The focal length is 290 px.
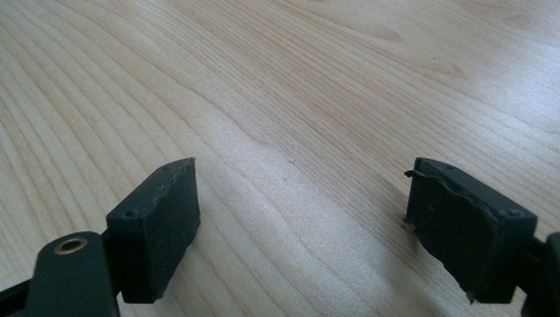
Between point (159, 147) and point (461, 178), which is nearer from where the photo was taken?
point (461, 178)

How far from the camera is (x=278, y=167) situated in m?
0.113

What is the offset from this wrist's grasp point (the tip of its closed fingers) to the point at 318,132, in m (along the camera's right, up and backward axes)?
(0.008, 0.017, -0.009)

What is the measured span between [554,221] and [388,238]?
0.060 metres

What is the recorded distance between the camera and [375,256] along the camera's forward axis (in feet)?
0.315

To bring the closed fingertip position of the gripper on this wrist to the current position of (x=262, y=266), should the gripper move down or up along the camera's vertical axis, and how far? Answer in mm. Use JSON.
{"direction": "down", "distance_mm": 29}

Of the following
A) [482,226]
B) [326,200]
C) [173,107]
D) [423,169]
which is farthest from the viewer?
[173,107]

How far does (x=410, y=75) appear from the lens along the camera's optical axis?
137mm

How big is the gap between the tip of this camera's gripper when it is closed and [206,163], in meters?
0.038

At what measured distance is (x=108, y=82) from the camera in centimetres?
13.5

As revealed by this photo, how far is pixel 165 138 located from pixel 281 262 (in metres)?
0.069

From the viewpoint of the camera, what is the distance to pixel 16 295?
56 mm

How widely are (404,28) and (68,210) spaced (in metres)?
0.178

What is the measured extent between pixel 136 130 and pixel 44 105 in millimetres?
48

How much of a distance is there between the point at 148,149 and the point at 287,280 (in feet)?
0.245

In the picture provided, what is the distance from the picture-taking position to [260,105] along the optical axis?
0.421ft

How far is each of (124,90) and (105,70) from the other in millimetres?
18

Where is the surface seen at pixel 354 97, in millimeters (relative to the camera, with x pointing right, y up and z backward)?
(34, 28, -130)

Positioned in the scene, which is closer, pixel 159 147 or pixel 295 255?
pixel 295 255

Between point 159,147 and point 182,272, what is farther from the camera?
point 159,147

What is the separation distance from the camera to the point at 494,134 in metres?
0.120

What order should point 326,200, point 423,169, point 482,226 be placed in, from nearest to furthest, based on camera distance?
point 482,226 < point 423,169 < point 326,200

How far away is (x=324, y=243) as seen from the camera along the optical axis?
9.8 centimetres

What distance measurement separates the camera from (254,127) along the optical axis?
12.2 cm

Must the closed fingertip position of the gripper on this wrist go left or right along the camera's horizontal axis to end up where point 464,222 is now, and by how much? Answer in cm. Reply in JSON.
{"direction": "right", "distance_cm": 3.5}

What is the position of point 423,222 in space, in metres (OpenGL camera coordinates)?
(0.042, -0.019, -0.084)

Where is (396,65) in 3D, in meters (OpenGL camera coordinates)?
(0.058, 0.046, -0.140)
